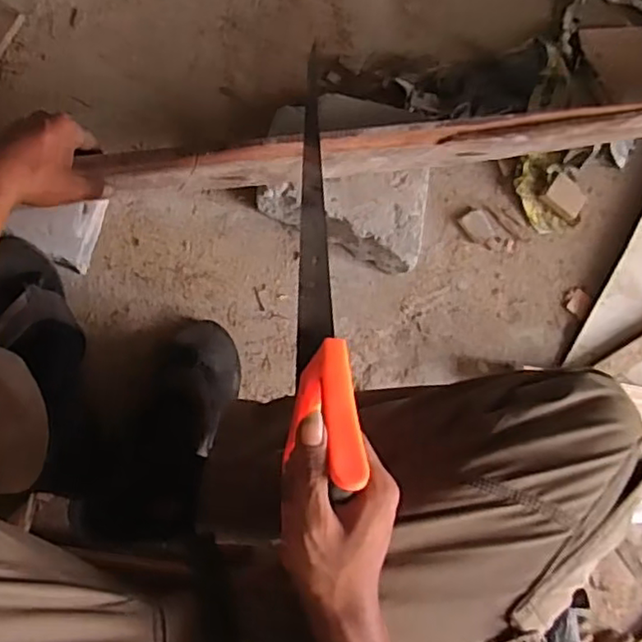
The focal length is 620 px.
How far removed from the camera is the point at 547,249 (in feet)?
2.87

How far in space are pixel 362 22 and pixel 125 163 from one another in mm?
453

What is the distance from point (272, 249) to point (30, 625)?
506mm

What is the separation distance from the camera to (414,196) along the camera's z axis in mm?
759

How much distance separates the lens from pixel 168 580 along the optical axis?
0.45 m

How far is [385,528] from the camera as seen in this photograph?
39.7 centimetres

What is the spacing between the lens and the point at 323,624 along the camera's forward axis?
389 millimetres

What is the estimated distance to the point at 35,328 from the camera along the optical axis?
623 mm

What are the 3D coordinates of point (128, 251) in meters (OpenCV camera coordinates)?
(-0.235, -0.085, 0.720)

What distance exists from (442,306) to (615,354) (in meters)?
0.24

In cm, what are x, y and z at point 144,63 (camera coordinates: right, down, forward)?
(-22.4, -32.6, 73.3)

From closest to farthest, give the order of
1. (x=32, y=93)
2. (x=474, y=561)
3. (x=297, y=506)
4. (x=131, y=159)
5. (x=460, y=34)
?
(x=297, y=506)
(x=474, y=561)
(x=131, y=159)
(x=32, y=93)
(x=460, y=34)

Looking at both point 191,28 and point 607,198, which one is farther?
point 607,198

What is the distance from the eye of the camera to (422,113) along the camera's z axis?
0.81m

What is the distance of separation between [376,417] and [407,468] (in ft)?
0.18

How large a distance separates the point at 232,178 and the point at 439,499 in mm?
364

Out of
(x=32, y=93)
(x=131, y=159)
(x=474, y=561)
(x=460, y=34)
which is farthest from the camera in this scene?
(x=460, y=34)

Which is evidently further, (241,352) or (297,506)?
(241,352)

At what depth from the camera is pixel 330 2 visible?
2.648 ft

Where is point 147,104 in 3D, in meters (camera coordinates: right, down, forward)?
(-0.220, -0.274, 0.738)

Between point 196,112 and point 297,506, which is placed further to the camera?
point 196,112

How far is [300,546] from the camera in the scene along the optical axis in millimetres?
373

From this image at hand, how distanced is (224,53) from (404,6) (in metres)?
0.27
